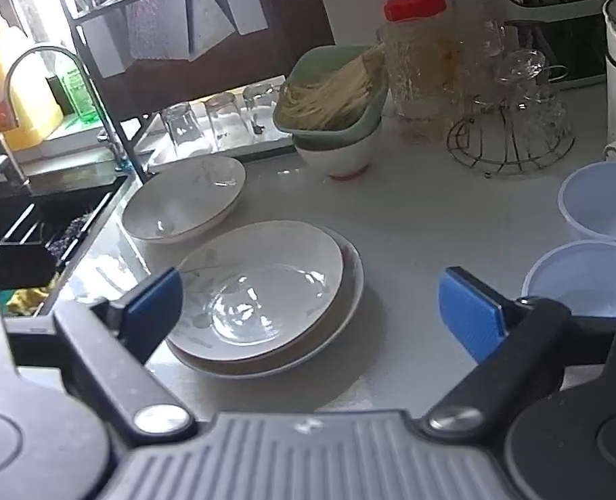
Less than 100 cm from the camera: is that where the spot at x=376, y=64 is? yes
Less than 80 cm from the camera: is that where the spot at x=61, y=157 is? no
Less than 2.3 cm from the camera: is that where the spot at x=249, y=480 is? no
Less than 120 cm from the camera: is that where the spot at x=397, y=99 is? yes
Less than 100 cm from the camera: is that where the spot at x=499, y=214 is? yes
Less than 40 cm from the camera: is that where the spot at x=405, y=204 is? no
